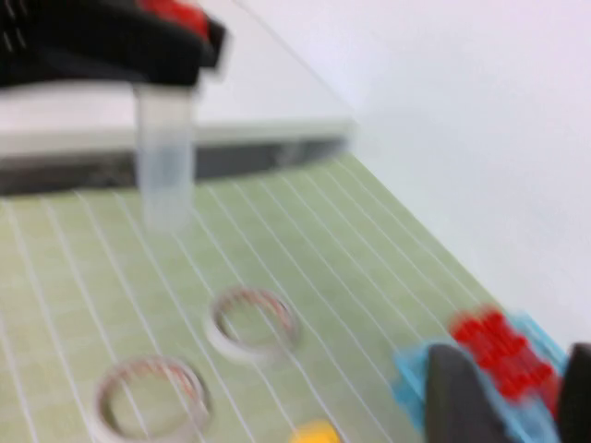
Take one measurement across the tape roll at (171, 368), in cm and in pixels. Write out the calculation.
Actual size: about 9.7 cm
Edge pixels: (93, 399), (204, 399)
Size in the image = 204 - 93 = 111 px
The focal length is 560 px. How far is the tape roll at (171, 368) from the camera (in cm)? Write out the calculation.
Depth = focal length * actual size / size in the image = 560 * 9.7 / 111 = 48.9 cm
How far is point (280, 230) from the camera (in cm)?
73.0
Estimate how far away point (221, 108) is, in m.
0.750
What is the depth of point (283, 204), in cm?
77.2
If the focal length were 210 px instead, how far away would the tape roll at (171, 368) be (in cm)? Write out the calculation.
Depth = focal length * actual size / size in the image = 210 * 9.7 / 111 = 18.4 cm
